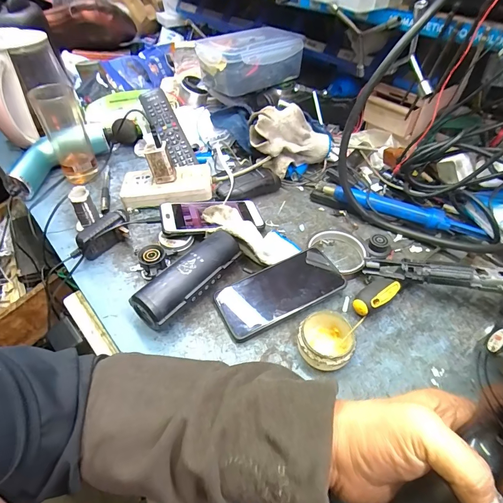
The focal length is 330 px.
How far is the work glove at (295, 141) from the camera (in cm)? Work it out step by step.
Edge pixels: (266, 106), (310, 164)
Physical span parallel to the image plane ≈ 13.3 cm
Span in pixels = √((310 − 266)² + (164 − 106)²) = 73 px
Distance from the camera = focal length × physical span ÷ span in pixels = 330 × 13.3 ÷ 73 = 60.1 cm
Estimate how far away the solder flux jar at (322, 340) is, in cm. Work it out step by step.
Edge pixels: (326, 310), (326, 371)
Physical span parallel to the image plane ≈ 7.0 cm
Span in pixels = 371 − 310 = 61 px
Distance from the camera = focal length × physical span ÷ span in pixels = 330 × 7.0 ÷ 61 = 37.9 cm
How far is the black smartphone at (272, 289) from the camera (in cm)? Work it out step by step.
Edge pixels: (222, 321), (332, 263)
Physical span parallel to the image plane ≈ 16.1 cm
Span in pixels = √((332 − 222)² + (321 − 263)²) = 124 px
Distance from the camera = focal length × physical span ÷ span in pixels = 330 × 16.1 ÷ 124 = 42.8 cm
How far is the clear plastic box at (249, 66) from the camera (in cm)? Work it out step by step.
Edge pixels: (201, 71), (303, 51)
Physical span parallel to the image plane ≈ 20.9 cm
Span in pixels = √((303 − 201)² + (71 − 51)²) = 104 px
Distance from the camera = focal length × physical span ÷ span in pixels = 330 × 20.9 ÷ 104 = 66.3 cm
